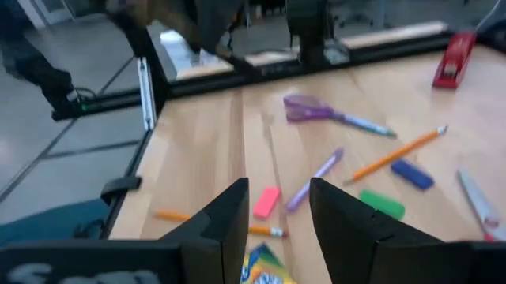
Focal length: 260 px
From the fingertips, how would one move along the gripper's axes to arrive at the purple pen at pixel <292, 205>?
Answer: 3.6 cm right / 12.6 cm down / 17.1 cm forward
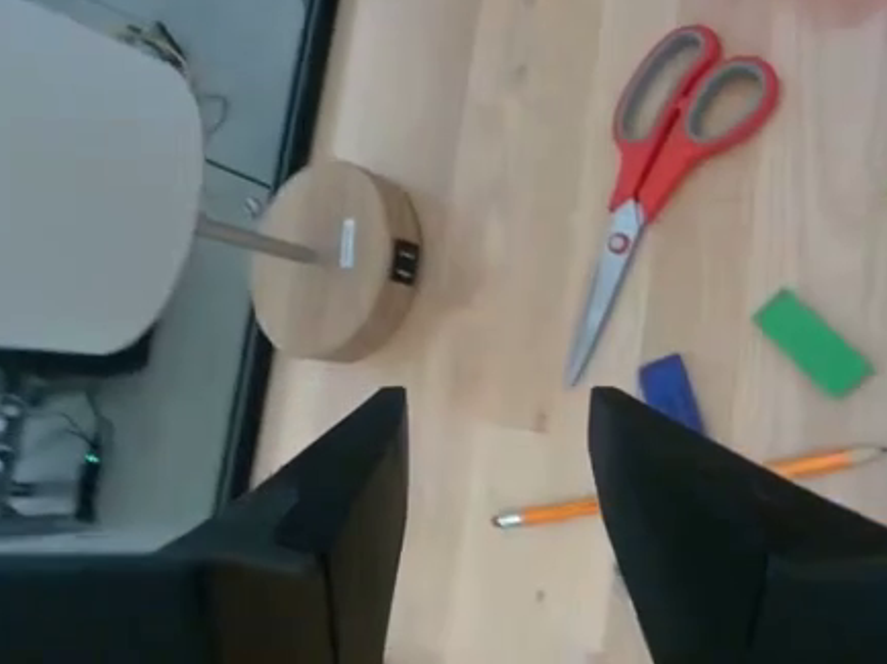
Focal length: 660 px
From the fingertips, how would one move along the gripper's axes to arrive at the orange pencil?
Answer: 14.4 cm right / 9.5 cm down / 13.1 cm forward
